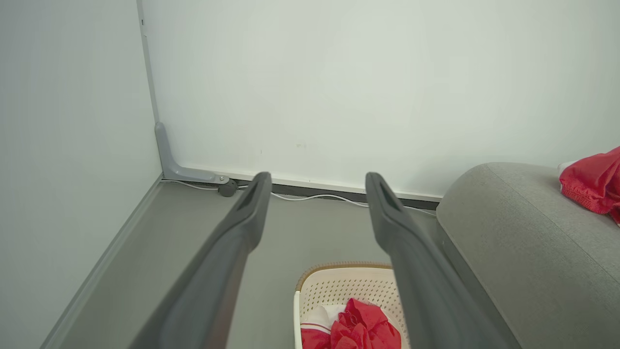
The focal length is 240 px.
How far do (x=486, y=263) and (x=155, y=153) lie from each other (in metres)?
0.825

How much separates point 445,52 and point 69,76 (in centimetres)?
73.2

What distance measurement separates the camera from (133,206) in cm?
53.8

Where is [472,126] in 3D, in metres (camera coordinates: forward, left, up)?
(0.681, -0.482, 0.116)

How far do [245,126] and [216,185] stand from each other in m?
0.216

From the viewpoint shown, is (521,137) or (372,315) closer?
(372,315)

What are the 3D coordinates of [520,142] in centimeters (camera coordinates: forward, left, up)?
(71.8, -67.0, 7.5)

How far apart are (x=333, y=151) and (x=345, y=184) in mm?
136

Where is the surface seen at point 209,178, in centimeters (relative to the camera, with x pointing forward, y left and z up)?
(68.9, 28.2, -3.3)

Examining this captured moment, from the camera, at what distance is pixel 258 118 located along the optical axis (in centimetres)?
63.7

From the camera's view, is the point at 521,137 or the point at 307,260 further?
the point at 521,137

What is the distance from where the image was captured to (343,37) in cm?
53.4

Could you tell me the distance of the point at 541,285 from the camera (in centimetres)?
38.6

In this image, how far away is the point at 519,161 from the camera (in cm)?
76.0

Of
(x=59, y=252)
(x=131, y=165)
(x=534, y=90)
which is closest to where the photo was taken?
(x=59, y=252)

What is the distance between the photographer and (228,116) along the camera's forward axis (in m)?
0.628

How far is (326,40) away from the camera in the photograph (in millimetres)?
537

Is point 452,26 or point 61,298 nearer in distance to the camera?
point 61,298

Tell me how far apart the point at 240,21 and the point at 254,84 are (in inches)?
5.36

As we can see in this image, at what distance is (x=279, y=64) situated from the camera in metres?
0.562

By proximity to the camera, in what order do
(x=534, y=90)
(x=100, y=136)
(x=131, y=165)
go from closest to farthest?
(x=100, y=136), (x=131, y=165), (x=534, y=90)

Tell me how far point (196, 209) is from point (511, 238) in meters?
0.743

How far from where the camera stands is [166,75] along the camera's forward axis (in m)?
0.559
